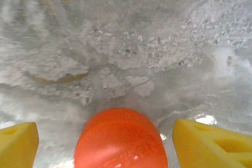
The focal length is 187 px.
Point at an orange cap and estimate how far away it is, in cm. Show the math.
Location: (120, 142)
Edges: (79, 140), (161, 140)
Apparent span = 161 − 79 = 82 px
Actual span ≈ 4.4 cm
Distance = focal length × actual span ÷ apparent span = 187 × 4.4 ÷ 82 = 10.0 cm
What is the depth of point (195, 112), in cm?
10.9
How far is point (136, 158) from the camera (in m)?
0.097
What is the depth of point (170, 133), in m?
0.112
